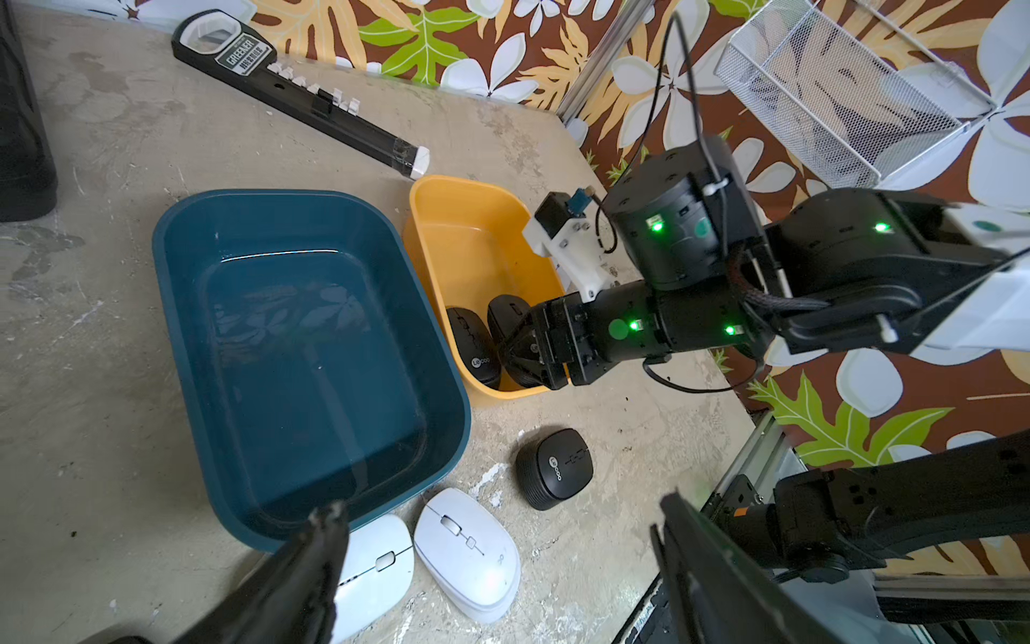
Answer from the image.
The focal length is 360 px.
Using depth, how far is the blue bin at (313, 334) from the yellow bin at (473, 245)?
Roughly 22.1 centimeters in a straight line.

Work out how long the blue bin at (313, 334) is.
It's about 24.6 centimeters long.

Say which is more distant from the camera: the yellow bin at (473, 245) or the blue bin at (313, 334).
The farther one is the yellow bin.

